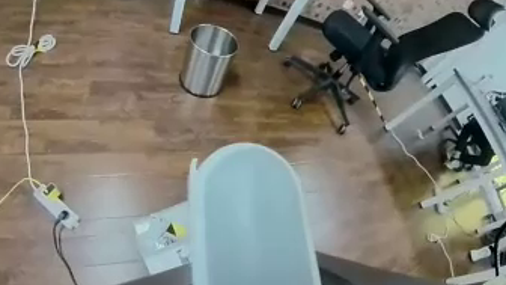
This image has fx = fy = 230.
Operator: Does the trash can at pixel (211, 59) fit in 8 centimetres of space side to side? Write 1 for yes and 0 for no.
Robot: 0
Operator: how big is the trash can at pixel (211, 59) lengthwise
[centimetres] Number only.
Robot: 37.1
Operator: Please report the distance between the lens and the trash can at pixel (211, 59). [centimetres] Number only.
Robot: 96.8
